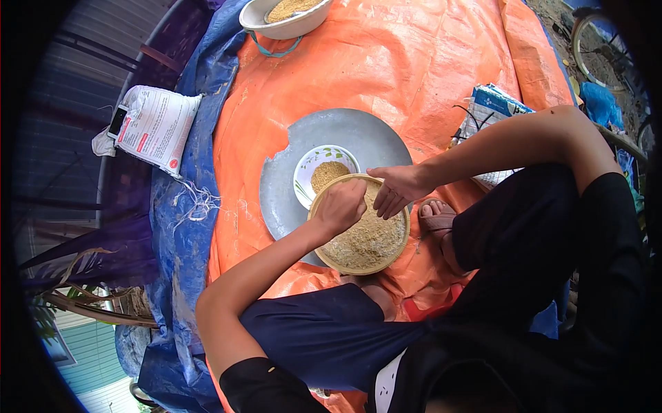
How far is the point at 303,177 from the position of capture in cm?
63.6

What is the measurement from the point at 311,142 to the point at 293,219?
10.47 inches

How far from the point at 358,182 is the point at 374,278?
0.366 metres

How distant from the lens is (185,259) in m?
0.683

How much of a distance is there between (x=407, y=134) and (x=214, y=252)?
868mm

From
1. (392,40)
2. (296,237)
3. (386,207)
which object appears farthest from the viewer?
(392,40)

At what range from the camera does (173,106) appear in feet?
2.200

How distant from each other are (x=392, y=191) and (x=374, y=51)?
57.5 cm

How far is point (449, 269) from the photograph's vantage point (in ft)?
1.788

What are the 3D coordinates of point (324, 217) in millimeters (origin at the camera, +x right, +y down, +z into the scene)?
(-26, 32, 384)

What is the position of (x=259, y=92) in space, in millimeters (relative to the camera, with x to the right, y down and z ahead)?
(-332, -448, 764)

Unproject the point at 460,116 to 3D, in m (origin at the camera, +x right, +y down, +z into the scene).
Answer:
(0.395, -0.270, 0.570)

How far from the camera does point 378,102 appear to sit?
654mm

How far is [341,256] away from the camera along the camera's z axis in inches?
22.71

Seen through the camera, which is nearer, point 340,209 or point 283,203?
point 340,209

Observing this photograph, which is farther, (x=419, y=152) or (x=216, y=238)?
(x=216, y=238)

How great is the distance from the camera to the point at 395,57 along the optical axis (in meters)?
0.622

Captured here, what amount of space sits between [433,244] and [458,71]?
2.004ft

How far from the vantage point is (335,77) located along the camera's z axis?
0.658 metres

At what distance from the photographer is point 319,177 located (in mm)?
663

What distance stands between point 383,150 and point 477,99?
323mm

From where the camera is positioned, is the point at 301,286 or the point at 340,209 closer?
the point at 340,209

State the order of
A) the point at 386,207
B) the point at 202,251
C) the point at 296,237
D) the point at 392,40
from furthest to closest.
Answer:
the point at 202,251
the point at 392,40
the point at 386,207
the point at 296,237
